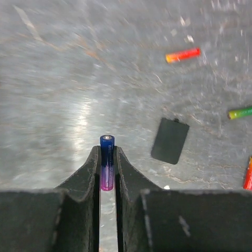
less depth (the blue-and-purple battery at (107,163) vs the flat black battery cover at (170,140)) - the blue-and-purple battery
the spot at pixel (120,70) z-depth - 287 mm
direct distance the flat black battery cover at (170,140)–the spot at pixel (120,70) - 118 mm
